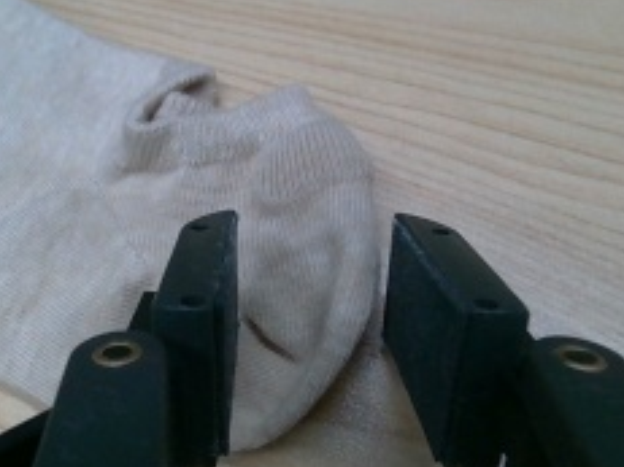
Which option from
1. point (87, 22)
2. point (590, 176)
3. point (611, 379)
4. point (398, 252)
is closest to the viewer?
point (611, 379)

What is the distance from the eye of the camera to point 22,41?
14.5cm

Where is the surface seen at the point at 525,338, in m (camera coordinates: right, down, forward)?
(0.025, 0.012, 0.070)

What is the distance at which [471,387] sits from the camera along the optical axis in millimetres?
72

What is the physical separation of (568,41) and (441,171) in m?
0.050

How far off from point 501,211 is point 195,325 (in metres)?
0.079

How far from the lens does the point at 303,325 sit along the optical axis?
0.308 ft

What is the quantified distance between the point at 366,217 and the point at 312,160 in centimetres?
1.4

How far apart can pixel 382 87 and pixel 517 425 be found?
0.093 m

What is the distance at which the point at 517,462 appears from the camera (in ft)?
0.233

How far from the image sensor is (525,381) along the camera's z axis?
0.223 feet

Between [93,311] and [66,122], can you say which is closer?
[93,311]

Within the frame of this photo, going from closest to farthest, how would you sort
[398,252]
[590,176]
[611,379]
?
[611,379], [398,252], [590,176]

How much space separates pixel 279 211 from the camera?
0.339ft

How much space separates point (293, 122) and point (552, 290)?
59 mm

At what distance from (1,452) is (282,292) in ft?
0.157

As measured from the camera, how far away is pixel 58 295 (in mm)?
102

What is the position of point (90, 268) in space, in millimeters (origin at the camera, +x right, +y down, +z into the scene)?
(-40, 6, 103)

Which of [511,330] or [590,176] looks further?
[590,176]

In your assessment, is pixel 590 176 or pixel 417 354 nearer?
pixel 417 354

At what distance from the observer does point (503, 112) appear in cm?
13.7

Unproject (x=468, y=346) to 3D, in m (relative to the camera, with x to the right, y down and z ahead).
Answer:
(0.018, 0.013, 0.069)

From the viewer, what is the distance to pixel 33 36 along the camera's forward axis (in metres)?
0.145
